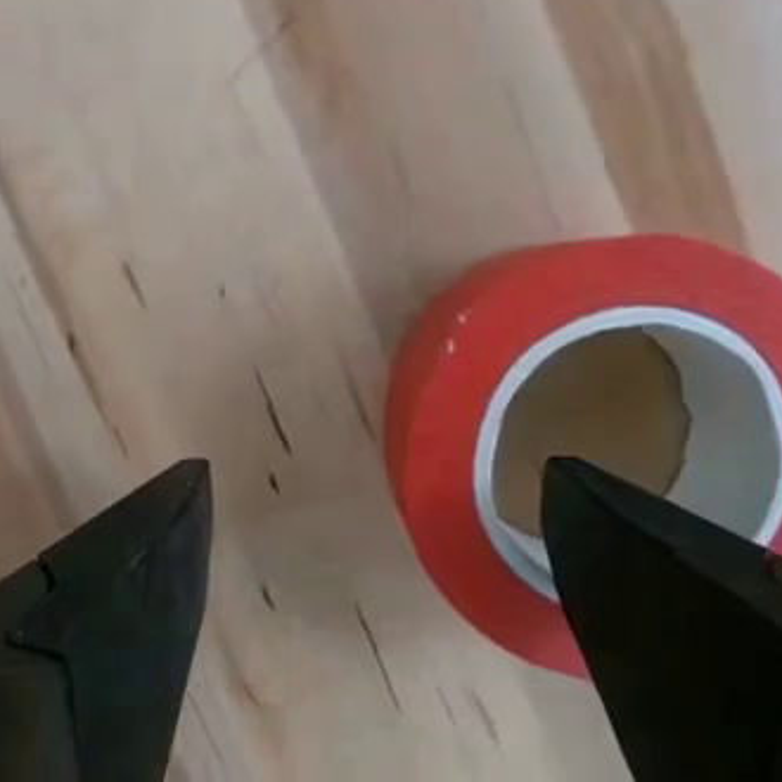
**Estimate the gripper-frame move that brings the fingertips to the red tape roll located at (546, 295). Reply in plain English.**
To get to the red tape roll located at (546, 295): 2 centimetres right, 3 centimetres up and 0 centimetres forward.

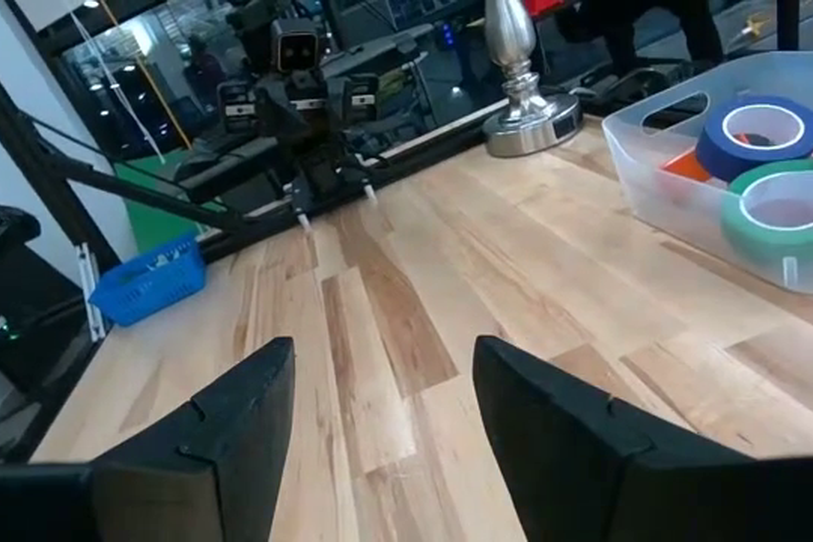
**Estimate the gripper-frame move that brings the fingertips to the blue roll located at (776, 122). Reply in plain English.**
To get to the blue roll located at (776, 122): 28 centimetres right, 4 centimetres up and 25 centimetres forward.

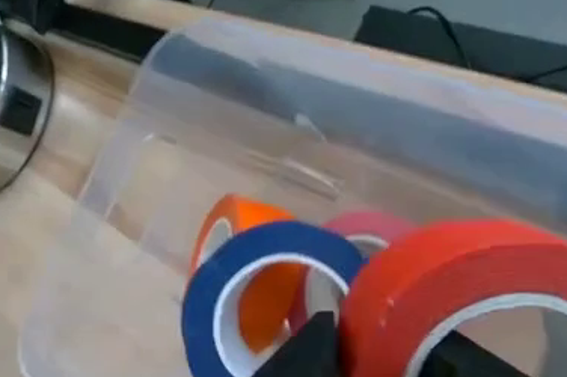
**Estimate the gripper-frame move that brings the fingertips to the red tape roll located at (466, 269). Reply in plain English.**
To get to the red tape roll located at (466, 269): 1 centimetre right, 2 centimetres up and 2 centimetres back.

